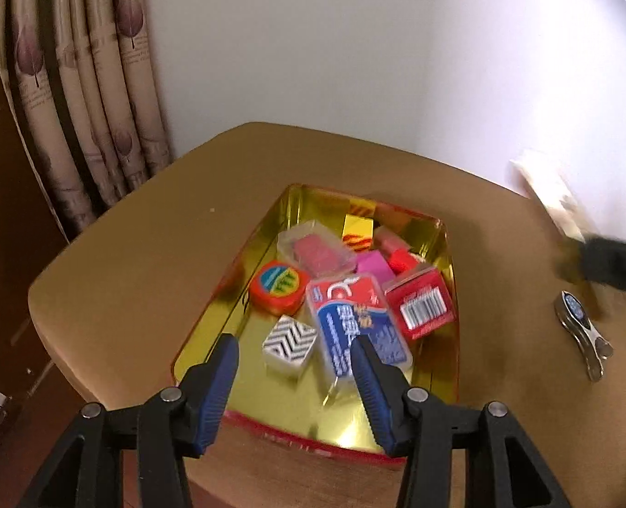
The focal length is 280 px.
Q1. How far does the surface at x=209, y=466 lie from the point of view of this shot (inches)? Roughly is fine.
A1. The surface at x=209, y=466 sits about 6 inches away.

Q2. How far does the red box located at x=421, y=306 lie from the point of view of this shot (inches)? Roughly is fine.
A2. The red box located at x=421, y=306 sits about 7 inches away.

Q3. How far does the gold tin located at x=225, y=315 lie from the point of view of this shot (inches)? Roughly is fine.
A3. The gold tin located at x=225, y=315 sits about 8 inches away.

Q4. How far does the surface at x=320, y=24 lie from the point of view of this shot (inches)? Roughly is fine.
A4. The surface at x=320, y=24 sits about 16 inches away.

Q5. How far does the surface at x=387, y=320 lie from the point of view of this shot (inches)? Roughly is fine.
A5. The surface at x=387, y=320 sits about 8 inches away.

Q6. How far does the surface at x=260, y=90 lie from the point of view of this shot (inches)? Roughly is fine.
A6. The surface at x=260, y=90 sits about 22 inches away.

